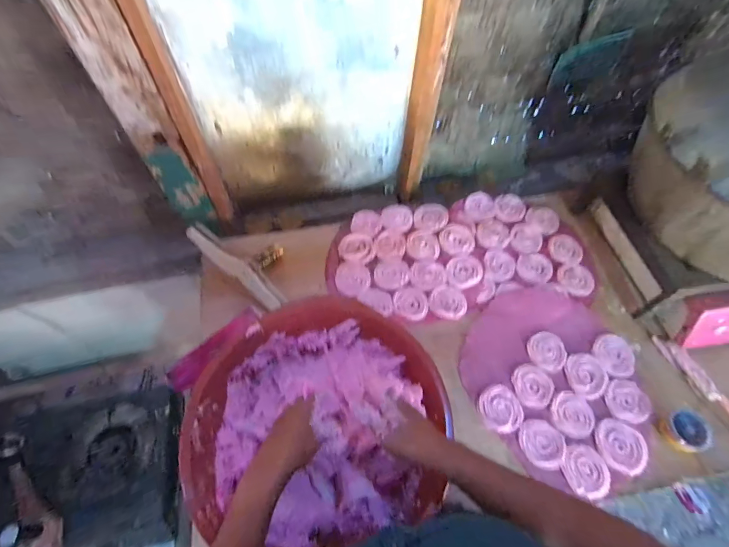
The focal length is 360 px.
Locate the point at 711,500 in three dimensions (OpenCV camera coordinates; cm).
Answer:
(130.3, 85.3, 135.0)

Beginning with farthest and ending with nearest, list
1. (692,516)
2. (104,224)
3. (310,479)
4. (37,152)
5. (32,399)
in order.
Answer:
1. (692,516)
2. (32,399)
3. (104,224)
4. (37,152)
5. (310,479)

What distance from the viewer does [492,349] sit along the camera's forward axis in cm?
71.5

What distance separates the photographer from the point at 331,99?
2.503 feet

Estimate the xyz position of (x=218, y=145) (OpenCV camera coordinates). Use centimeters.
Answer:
(-31.3, -27.5, 77.0)

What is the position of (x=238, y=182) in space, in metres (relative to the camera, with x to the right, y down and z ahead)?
(-0.304, -0.218, 0.865)

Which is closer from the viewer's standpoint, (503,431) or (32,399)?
(503,431)

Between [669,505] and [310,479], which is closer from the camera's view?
[310,479]

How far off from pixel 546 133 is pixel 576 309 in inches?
21.63

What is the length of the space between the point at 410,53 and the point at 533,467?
78.6 cm

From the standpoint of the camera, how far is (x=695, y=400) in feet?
2.228

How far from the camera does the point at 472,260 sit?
0.812 metres

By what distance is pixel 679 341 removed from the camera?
703 millimetres

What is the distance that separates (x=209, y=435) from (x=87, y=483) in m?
0.706

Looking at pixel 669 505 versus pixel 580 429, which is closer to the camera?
pixel 580 429

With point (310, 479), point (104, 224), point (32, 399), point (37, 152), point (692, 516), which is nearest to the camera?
point (310, 479)

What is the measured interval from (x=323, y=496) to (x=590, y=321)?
0.613m

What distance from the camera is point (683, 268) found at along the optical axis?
0.666 m

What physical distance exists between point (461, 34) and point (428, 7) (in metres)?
0.161

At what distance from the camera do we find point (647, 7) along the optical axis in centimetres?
78.8

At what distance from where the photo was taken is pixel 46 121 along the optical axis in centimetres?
69.3

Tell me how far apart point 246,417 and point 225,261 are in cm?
31.2

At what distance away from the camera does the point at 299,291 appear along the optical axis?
75.7 cm
